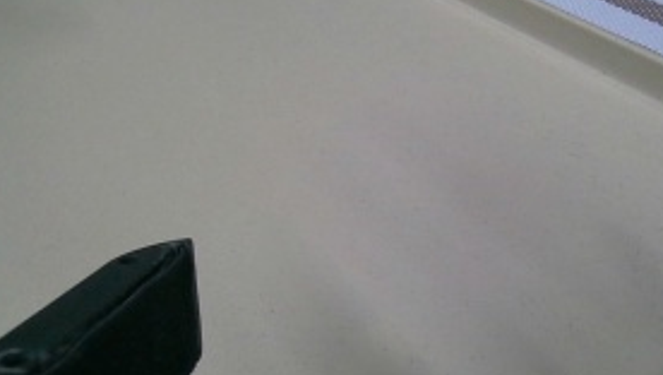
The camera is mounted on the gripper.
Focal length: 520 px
> Could you estimate how far the spot at (193, 116) is from the camera in centimetres? Return JSON.
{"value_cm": 21.3}
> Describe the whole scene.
A plain, smooth beige-grey surface fills most of the view, with soft, faint shading across it. A dark, angular piece, probably a gripper finger, pokes in at the lower left. At the top right, a raised pale edge borders a small bluish-white patterned area.
> Tell me the distance between the camera and the spot at (397, 229). [centimetres] Return JSON.
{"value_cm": 15.9}
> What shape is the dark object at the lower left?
It is a chunky, angular wedge with a slanted top edge that rises to a corner and a nearly straight right side.
> What is the depth value of the spot at pixel (313, 109) in centimetres? Return JSON.
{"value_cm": 19.9}
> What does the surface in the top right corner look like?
It is pale bluish-white with a fine mesh or dotted pattern, and a darker brownish band crosses part of it.
> camera to the spot at (258, 30) distance pls
[centimetres] Return JSON.
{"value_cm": 23.5}
